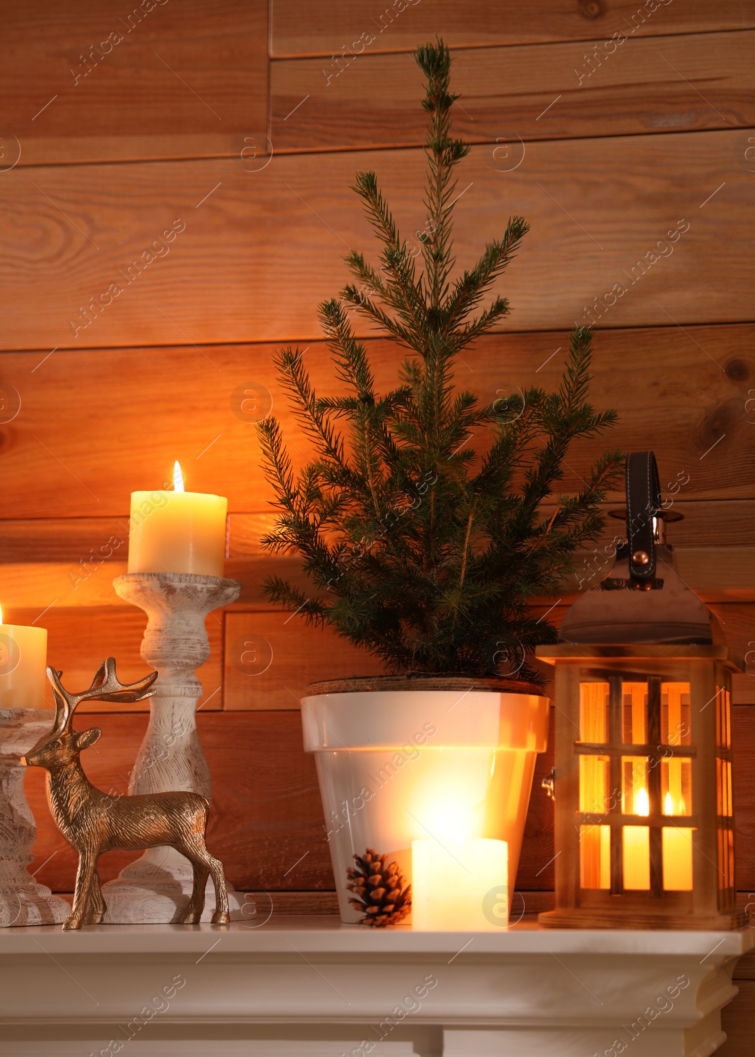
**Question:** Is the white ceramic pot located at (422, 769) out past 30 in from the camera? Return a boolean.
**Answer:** true

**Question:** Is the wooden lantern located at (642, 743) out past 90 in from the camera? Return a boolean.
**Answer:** false

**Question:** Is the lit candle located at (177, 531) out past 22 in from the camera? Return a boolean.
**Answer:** true

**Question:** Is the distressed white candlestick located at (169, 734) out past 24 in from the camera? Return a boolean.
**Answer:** true

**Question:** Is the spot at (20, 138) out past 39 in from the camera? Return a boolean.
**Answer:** true

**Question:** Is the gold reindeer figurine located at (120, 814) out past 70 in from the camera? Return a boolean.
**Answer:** false

